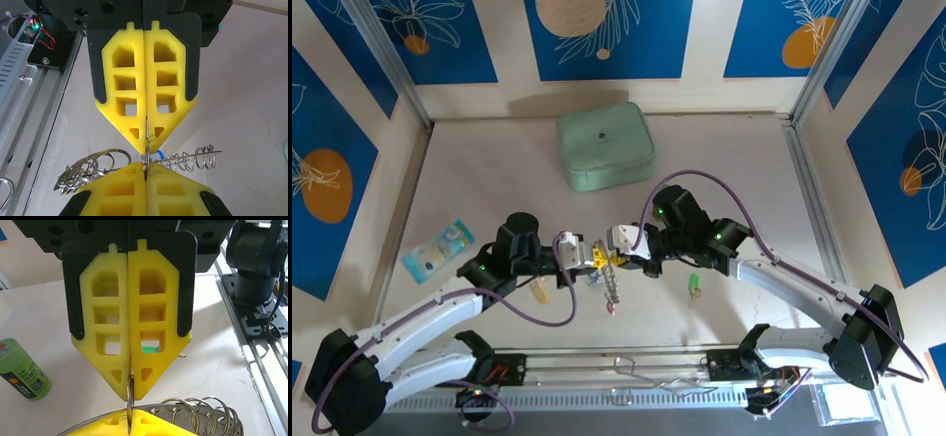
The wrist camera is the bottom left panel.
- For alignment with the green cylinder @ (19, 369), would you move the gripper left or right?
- left
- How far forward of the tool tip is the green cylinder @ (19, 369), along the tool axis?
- 7.5 inches
